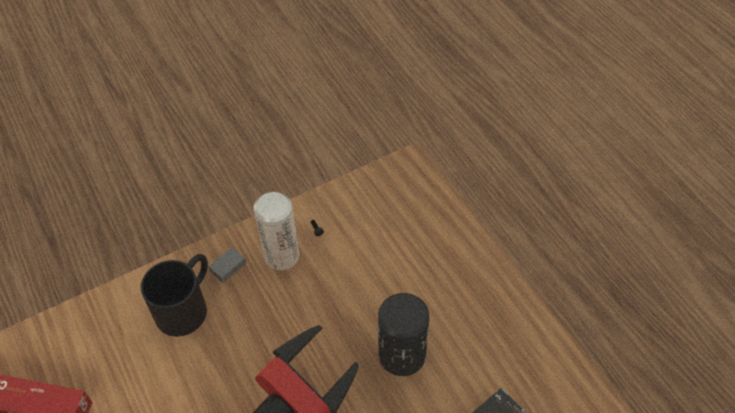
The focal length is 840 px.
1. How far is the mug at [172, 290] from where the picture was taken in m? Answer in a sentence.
In this image, the depth of the mug at [172, 290] is roughly 1.23 meters.
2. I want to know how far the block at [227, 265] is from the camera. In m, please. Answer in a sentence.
The camera is separated from the block at [227, 265] by 1.24 meters.
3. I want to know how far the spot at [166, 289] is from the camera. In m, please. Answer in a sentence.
The spot at [166, 289] is at a depth of 1.22 meters.
